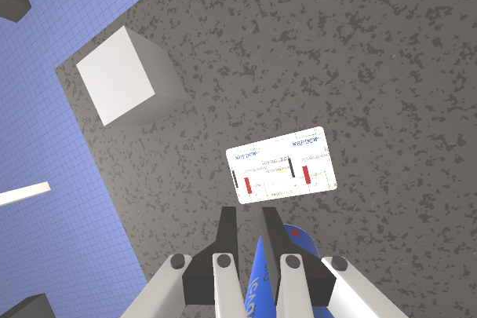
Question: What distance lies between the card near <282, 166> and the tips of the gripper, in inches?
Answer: 3.5 in

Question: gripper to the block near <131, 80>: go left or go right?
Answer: left

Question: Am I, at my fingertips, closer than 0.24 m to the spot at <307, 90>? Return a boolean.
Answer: true

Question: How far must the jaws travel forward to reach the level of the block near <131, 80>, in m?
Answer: 0.076 m

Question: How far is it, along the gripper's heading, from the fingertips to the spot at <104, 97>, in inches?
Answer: 3.1 in

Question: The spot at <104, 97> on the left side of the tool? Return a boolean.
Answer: true

